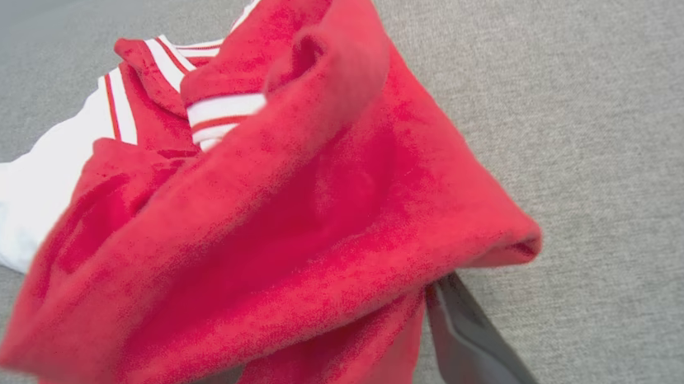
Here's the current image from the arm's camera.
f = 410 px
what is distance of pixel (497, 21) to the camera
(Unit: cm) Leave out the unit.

22.7

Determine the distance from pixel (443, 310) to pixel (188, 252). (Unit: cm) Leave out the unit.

5.5

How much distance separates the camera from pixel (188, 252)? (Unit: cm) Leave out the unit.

6.6

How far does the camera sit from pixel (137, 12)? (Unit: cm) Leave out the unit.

32.4

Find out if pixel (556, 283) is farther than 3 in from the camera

Yes

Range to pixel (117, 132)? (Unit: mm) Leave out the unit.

227

